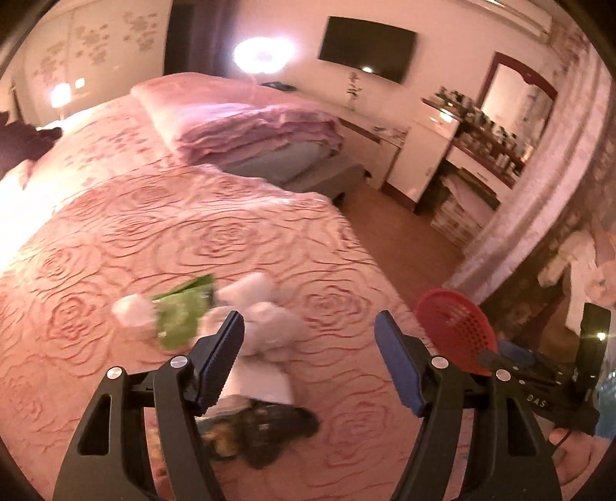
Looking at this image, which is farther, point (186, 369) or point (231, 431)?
point (231, 431)

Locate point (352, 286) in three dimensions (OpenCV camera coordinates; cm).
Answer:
(5.4, 3.6, 28.3)

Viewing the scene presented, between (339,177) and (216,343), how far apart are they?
3.900 feet

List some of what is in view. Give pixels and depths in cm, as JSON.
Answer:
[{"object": "pink rose bedspread", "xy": [116, 239], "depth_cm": 23.5}, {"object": "flat white paper", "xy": [266, 380], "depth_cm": 16.1}, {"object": "green wrapper", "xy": [181, 312], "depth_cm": 16.8}]

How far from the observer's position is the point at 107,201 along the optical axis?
0.962 feet

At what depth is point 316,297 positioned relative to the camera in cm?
26.0

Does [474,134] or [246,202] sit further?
[474,134]

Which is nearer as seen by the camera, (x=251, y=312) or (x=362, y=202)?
(x=251, y=312)

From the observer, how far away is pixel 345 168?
3.877 feet

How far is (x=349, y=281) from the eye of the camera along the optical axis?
28.6cm

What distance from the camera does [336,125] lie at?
1080 mm

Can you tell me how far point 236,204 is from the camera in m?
0.341

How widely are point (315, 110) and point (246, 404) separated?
1115mm

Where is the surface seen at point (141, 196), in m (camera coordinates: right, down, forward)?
(-0.284, -0.103, 0.325)

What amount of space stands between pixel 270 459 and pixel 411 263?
4.225 feet

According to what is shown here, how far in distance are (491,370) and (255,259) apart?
0.930ft

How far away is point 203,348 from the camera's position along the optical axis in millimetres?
81

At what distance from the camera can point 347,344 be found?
22.9 cm
